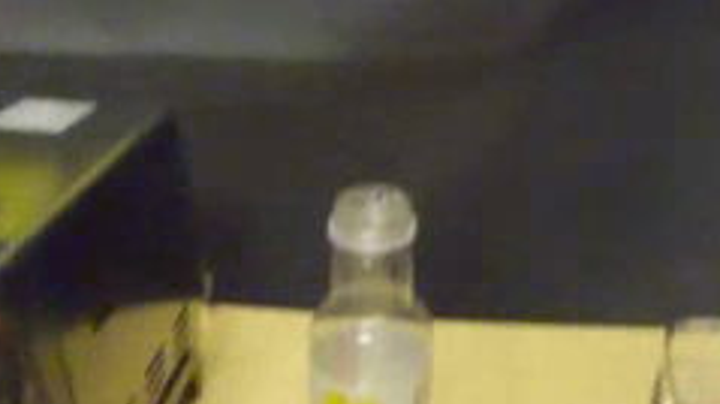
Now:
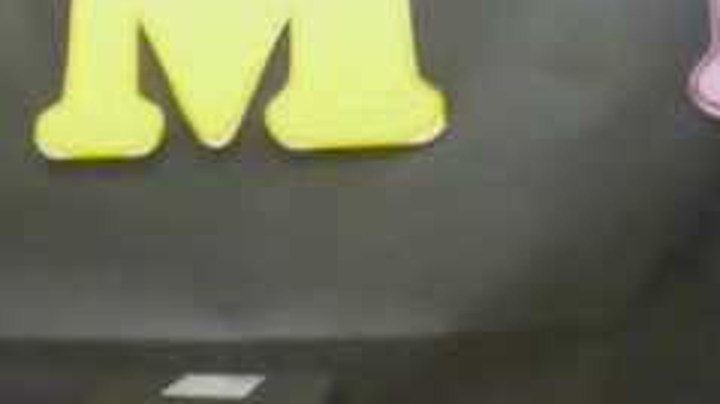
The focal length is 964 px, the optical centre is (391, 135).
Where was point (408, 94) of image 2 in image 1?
out of view
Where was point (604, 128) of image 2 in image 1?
out of view
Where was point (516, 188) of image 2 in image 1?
out of view
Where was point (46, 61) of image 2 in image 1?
out of view
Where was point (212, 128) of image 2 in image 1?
out of view
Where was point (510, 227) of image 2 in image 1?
out of view
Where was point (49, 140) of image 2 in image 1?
out of view
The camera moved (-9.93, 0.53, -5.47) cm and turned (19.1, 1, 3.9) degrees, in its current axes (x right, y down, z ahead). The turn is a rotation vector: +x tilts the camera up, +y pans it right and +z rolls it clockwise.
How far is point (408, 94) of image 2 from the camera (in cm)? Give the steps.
Same point in image 1: out of view, so can't triangulate
Depth ≈ 82.6 cm
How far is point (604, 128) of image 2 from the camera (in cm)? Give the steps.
Same point in image 1: out of view, so can't triangulate
Depth ≈ 80.5 cm
